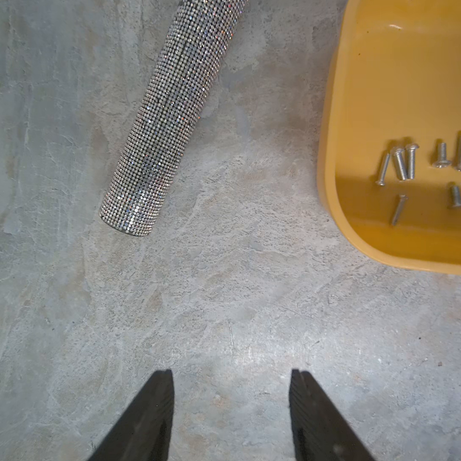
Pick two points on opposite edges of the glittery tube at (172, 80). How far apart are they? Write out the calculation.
True size ≈ 3.6 cm
Opposite edges: (153, 72), (207, 96)
Apparent size = √((207 - 153)² + (96 - 72)²) = 59 px
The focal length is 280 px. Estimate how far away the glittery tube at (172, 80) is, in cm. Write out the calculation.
Depth = focal length × true size / apparent size = 280 × 3.6 / 59 = 17.1 cm
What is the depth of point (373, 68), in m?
0.20
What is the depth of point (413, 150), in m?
0.20
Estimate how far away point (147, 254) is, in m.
0.23
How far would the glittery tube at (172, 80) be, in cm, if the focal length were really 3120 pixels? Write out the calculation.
Depth = focal length × true size / apparent size = 3120 × 3.6 / 59 = 190.4 cm
